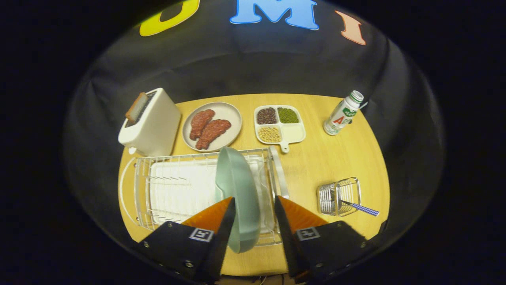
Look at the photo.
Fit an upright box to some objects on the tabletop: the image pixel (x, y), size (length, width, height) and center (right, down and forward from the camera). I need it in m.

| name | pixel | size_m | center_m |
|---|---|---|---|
| white divided plate | [291, 133] | [0.170, 0.159, 0.020] | [0.086, -0.046, 0.398] |

